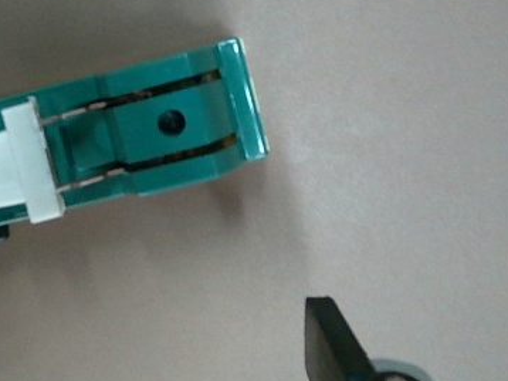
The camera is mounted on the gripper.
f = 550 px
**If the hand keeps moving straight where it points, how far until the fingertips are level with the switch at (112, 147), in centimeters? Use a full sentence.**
Moving straight along its axis, the tool tip reaches the level of the switch at (112, 147) after 2.9cm.

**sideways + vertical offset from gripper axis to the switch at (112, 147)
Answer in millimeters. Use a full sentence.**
The in-plane displacement from the gripper axis to the switch at (112, 147) amounts to 12mm left and 47mm up.

